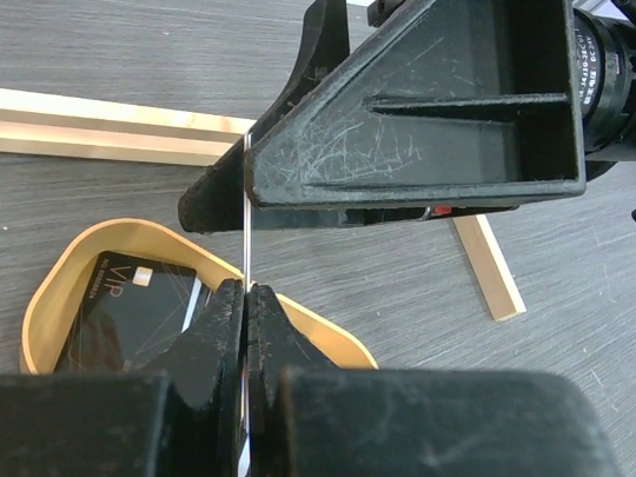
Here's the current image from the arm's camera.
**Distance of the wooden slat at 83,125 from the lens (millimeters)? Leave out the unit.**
270

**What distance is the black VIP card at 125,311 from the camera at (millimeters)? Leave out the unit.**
250

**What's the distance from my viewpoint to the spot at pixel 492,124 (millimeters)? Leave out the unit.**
139

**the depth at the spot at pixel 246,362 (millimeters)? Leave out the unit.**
97

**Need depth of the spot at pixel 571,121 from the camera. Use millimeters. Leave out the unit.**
130

